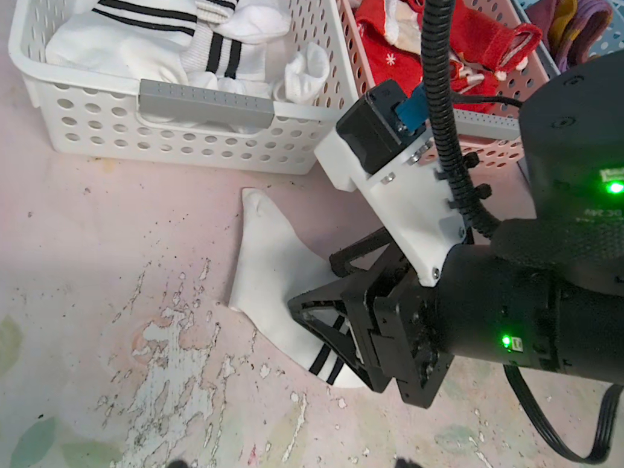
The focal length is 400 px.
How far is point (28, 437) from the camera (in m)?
0.21
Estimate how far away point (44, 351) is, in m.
0.23
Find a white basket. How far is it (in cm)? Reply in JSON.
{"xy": [89, 103], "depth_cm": 24.4}
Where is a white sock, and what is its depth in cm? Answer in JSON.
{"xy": [282, 269], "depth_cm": 30.3}
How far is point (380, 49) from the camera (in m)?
0.38
